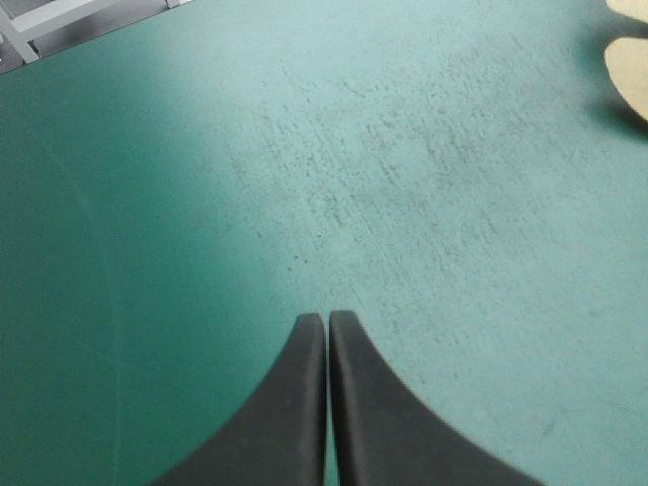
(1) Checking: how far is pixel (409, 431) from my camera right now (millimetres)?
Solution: 70
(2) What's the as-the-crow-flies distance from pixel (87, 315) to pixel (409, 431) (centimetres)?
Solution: 46.5
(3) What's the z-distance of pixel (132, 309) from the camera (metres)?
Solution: 0.466
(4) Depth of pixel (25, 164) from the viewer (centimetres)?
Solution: 58.0
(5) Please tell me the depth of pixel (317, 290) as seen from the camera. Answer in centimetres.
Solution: 45.1
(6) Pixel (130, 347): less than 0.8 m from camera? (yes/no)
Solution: yes
